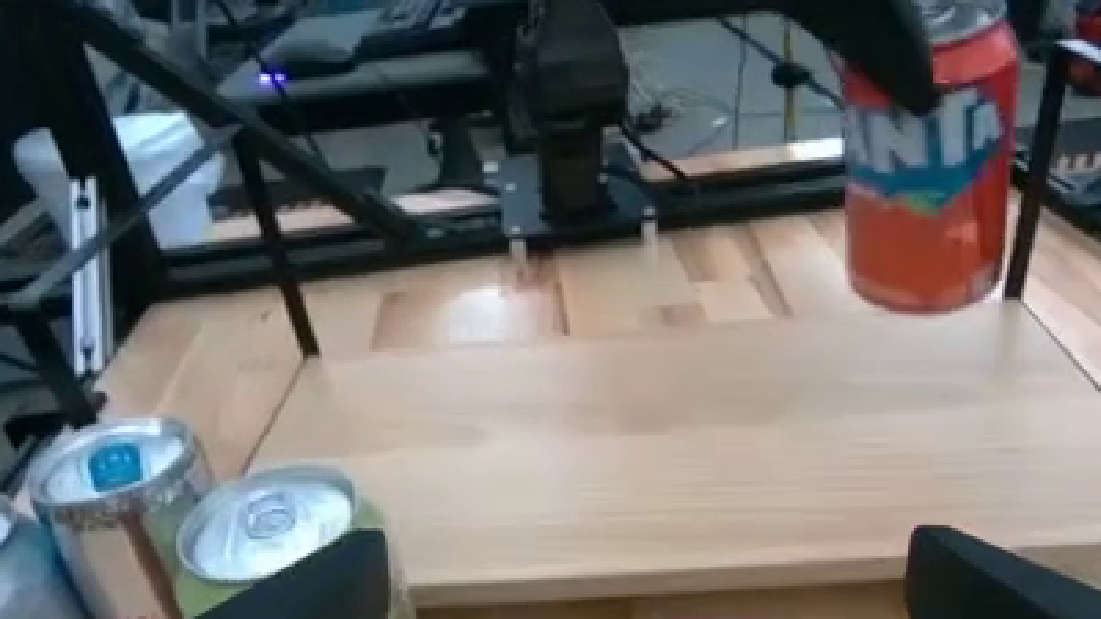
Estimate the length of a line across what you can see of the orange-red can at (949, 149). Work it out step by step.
Physical size ≈ 6.2 cm
Opposite edges: (846, 149), (1011, 149)
Size in pixels = 1011 - 846 = 165 px
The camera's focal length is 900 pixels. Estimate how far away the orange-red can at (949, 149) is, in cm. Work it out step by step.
Distance from the camera = focal length · physical size / size in pixels = 900 · 6.2 / 165 = 33.8 cm
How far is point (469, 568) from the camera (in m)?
0.35
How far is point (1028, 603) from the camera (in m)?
0.08
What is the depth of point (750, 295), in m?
0.62
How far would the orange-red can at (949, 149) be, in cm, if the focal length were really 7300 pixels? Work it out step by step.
Distance from the camera = focal length · physical size / size in pixels = 7300 · 6.2 / 165 = 274.3 cm
